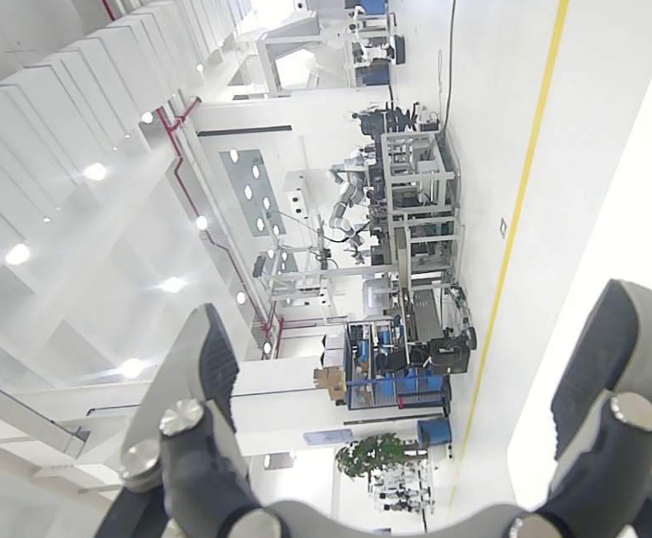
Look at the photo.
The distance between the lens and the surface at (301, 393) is six hundred fourteen centimetres.
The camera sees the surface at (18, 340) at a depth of three hundred sixty-six centimetres.
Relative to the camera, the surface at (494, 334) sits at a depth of three hundred one centimetres.
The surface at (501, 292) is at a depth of two hundred seventy-six centimetres.
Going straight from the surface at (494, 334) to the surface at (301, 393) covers three hundred eighty-nine centimetres.
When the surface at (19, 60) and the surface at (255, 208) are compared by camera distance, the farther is the surface at (255, 208).
